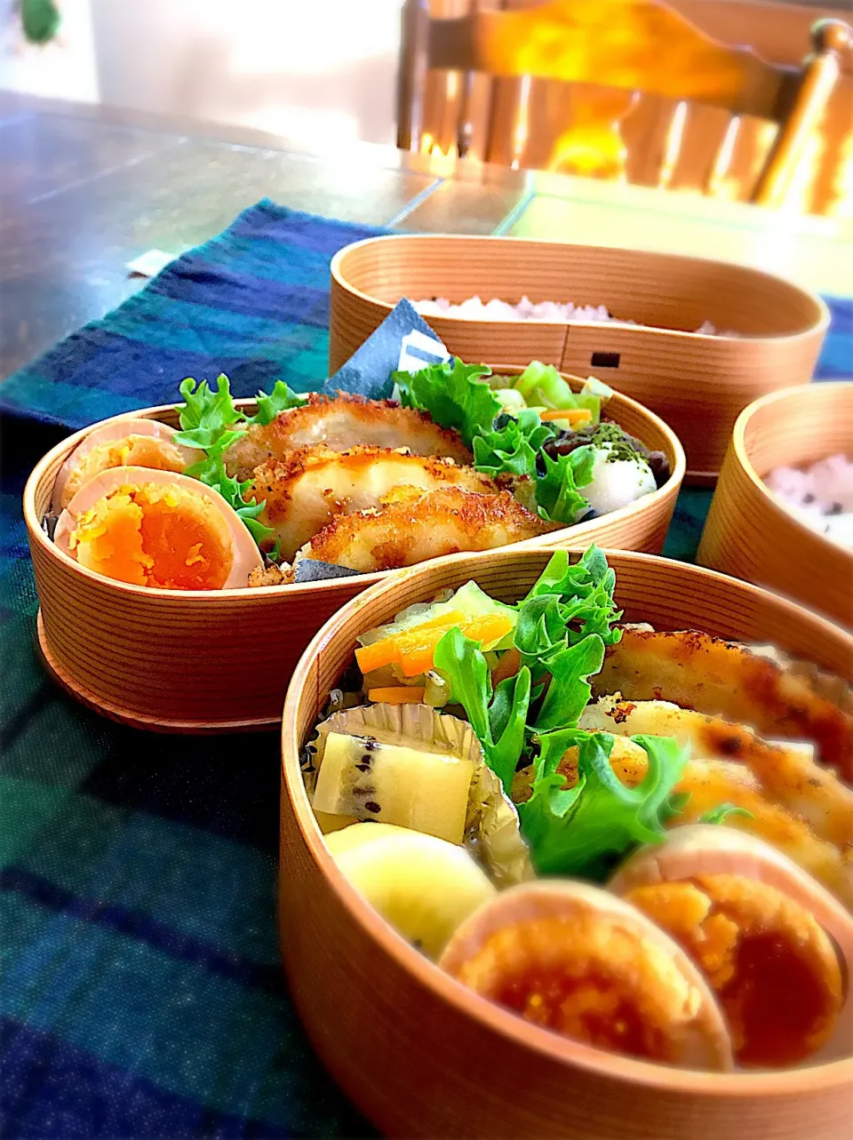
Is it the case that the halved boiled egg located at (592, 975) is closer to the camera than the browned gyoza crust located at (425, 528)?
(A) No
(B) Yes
(B)
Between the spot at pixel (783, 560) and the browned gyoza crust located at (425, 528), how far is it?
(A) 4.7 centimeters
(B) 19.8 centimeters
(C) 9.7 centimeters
(C)
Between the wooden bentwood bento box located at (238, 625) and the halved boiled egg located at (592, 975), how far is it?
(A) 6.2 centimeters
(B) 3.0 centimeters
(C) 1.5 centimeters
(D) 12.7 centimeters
(D)
